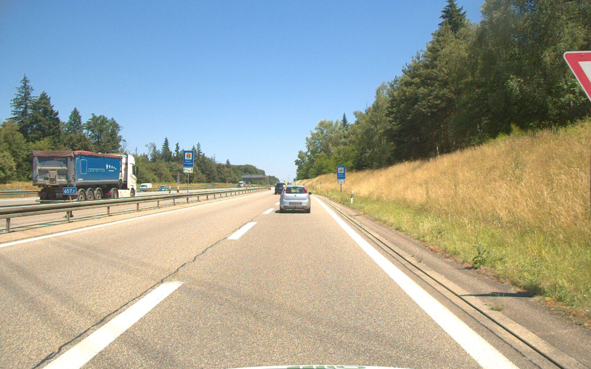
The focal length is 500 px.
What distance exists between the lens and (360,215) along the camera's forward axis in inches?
933

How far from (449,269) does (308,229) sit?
8034mm

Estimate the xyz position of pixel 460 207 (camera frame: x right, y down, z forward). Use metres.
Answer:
(5.58, 0.85, 17.24)

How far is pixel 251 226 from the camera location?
1764 centimetres

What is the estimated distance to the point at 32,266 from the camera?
9357 mm

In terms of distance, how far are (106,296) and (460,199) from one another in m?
13.7

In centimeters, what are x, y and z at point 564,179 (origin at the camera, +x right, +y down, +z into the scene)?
(666, -6, 1249)

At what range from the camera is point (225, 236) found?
14.5m

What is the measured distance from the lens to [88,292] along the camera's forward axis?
714cm

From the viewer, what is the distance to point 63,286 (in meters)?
7.56

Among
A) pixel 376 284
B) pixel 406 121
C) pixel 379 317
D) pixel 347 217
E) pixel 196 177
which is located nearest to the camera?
pixel 379 317

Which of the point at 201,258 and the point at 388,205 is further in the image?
the point at 388,205

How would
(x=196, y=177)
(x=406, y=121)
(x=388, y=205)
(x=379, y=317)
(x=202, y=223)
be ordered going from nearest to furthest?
(x=379, y=317)
(x=202, y=223)
(x=388, y=205)
(x=196, y=177)
(x=406, y=121)

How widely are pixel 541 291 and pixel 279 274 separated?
410 centimetres

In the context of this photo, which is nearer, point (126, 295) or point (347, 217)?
point (126, 295)

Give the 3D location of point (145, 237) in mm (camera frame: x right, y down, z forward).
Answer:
(-4462, 1542, 14359)

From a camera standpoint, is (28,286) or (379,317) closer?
(379,317)

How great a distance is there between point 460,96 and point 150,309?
146 ft

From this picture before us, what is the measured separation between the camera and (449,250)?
1066cm

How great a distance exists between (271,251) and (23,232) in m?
9.26

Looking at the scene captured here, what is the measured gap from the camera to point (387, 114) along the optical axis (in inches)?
2902

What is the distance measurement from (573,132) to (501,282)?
13489 millimetres

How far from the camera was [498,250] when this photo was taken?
10.1 m
